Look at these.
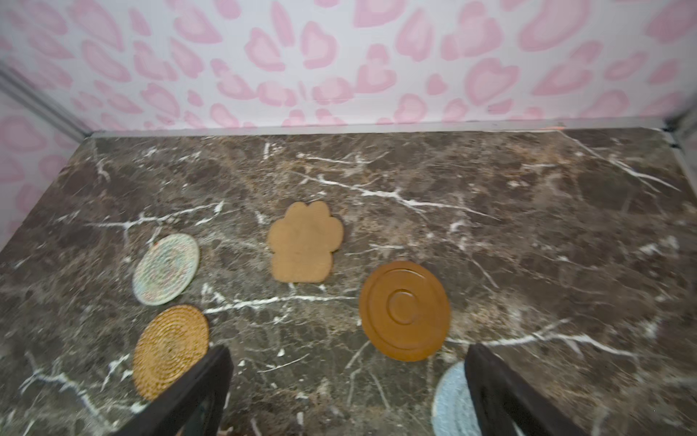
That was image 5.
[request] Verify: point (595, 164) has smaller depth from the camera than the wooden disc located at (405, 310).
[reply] no
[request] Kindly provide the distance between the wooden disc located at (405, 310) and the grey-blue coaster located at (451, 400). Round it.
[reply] The wooden disc located at (405, 310) and the grey-blue coaster located at (451, 400) sit about 9 cm from each other.
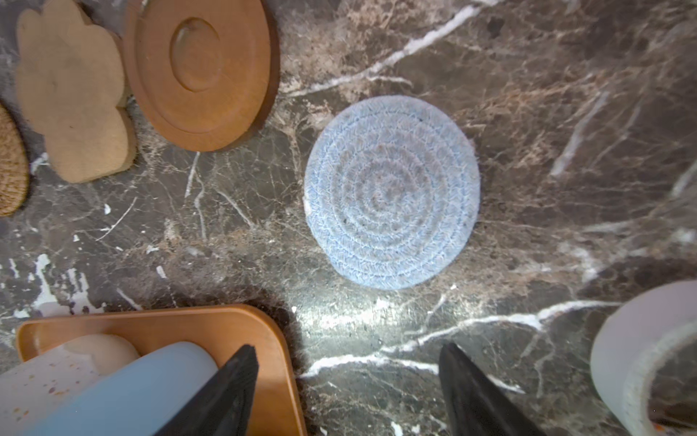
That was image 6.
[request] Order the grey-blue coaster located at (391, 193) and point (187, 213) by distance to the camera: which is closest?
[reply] Looking at the grey-blue coaster located at (391, 193) and point (187, 213), what sits nearer the lens is the grey-blue coaster located at (391, 193).
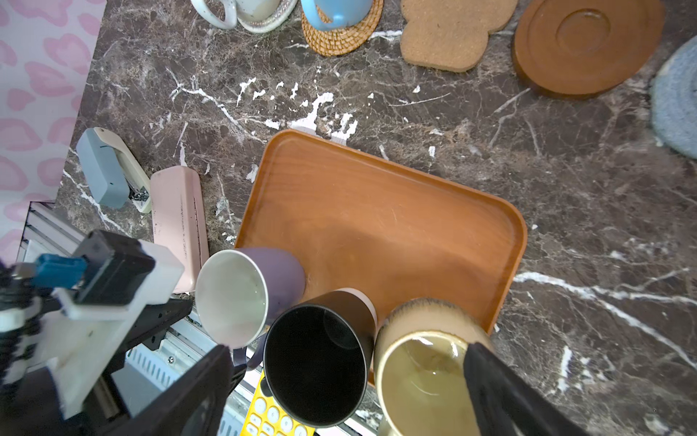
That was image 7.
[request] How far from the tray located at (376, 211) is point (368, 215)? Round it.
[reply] The 3D distance between point (368, 215) and the tray located at (376, 211) comes to 1 cm.
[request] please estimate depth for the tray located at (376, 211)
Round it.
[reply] Along the camera's viewing axis, the tray located at (376, 211) is 28 cm out.
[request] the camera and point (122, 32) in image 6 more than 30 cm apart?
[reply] no
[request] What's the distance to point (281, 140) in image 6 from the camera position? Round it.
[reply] Point (281, 140) in image 6 sits 16 cm from the camera.
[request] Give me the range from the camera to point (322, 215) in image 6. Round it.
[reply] Along the camera's viewing axis, point (322, 215) in image 6 is 16 cm out.
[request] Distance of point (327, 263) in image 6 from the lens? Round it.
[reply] Along the camera's viewing axis, point (327, 263) in image 6 is 17 cm out.
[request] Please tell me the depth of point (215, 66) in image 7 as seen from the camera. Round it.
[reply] Point (215, 66) in image 7 is at a depth of 36 cm.
